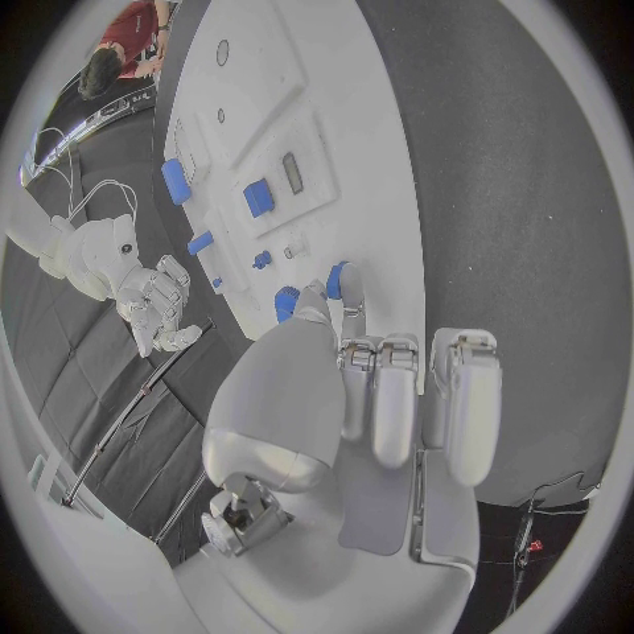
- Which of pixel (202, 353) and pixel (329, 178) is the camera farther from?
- pixel (202, 353)
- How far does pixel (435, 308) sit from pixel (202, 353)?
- 1.061 meters
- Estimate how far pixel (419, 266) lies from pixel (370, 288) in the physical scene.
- 0.043 meters
